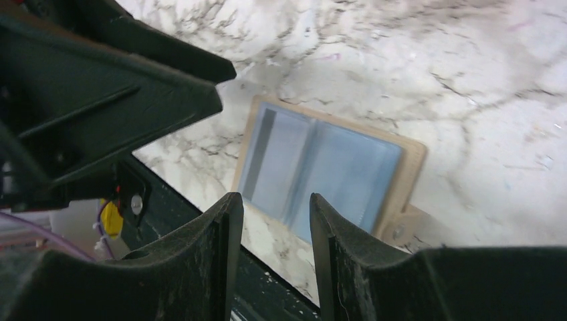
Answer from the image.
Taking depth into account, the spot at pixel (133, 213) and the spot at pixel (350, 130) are 13.5 in apart.
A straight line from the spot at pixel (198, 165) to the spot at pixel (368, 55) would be 8.6 in long.
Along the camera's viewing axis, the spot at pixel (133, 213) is 16.2 in out.
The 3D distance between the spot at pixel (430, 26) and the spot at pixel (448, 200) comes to 4.5 in.
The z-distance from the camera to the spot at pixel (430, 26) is 7.4 in.
